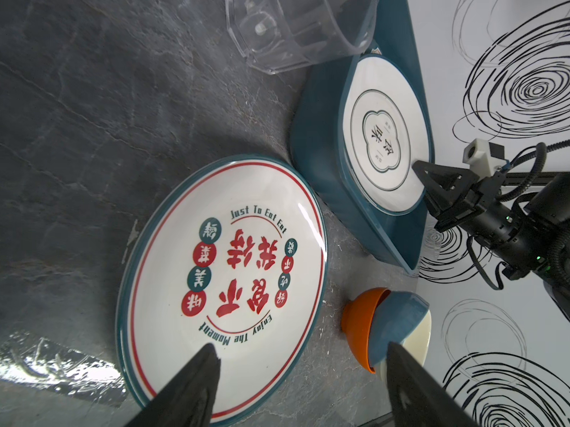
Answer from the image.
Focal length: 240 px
Query: If you faced the camera, which of your ears, left or right, would be nearer to the blue bowl located at [402, 310]?
Result: left
Query: Which way, right or left, should you tell someone standing behind the camera and facing the same way to turn so the blue bowl located at [402, 310] is straight ahead?
Result: right
